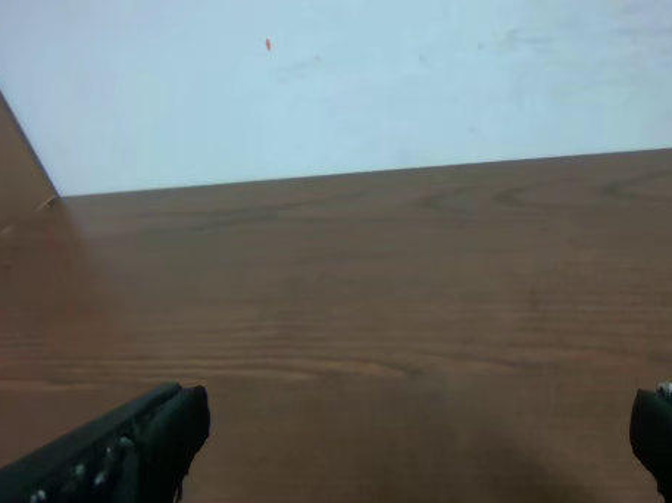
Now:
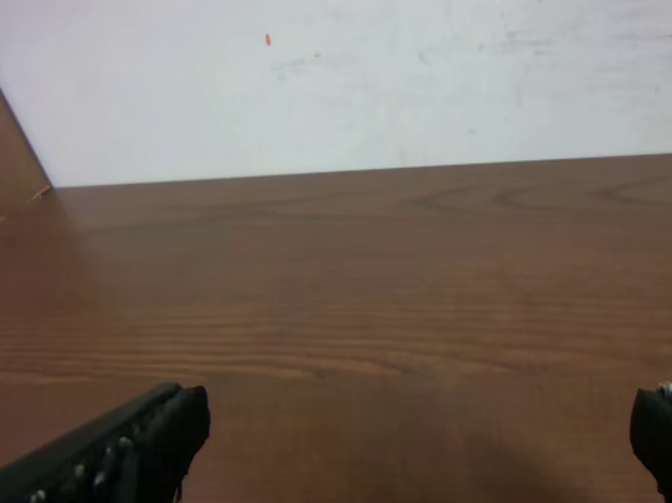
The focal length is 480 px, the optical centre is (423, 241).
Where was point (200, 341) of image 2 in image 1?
[207, 346]
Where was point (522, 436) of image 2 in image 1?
[529, 434]
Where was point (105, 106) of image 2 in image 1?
[107, 114]
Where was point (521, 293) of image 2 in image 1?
[525, 292]
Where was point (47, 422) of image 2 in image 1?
[57, 429]
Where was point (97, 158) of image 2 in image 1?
[101, 165]
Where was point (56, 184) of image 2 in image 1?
[62, 193]
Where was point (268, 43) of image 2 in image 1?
[268, 47]
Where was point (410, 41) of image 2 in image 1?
[410, 43]
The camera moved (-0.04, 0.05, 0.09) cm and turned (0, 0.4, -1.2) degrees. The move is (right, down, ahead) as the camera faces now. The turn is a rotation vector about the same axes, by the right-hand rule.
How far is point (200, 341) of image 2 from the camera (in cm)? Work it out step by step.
Match in image 1: (207, 346)
Lens distortion: small
Without the rotation = (207, 346) rotated by (0, -0.4, 1.2) degrees = (201, 342)
Disparity in x = 201 − 200 = 1 px, too small to triangulate
Estimated depth ≈ 36.4 cm
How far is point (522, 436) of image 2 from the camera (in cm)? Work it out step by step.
Match in image 1: (529, 434)
Lens distortion: small
Without the rotation = (529, 434) rotated by (0, -0.4, 1.2) degrees = (521, 436)
Disparity in x = 521 − 522 = -1 px, too small to triangulate
Estimated depth ≈ 27.4 cm
